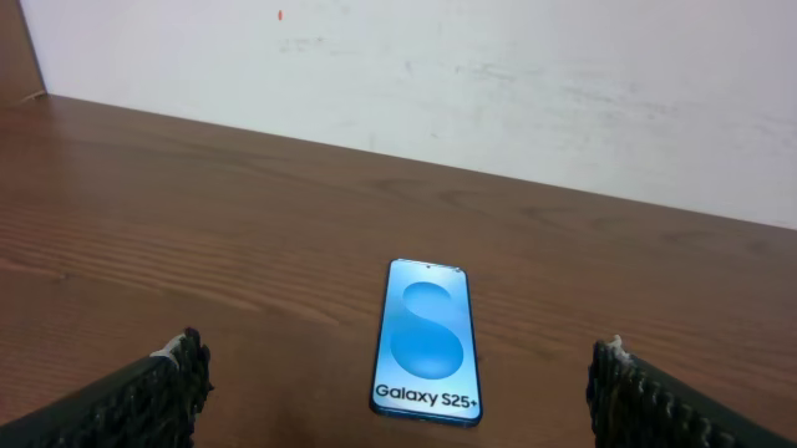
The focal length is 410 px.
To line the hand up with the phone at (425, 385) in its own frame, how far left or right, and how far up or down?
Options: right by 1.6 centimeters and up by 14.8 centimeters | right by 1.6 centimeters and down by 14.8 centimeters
right by 1.6 centimeters and down by 14.8 centimeters

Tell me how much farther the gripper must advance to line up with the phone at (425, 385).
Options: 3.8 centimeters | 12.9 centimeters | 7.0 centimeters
12.9 centimeters

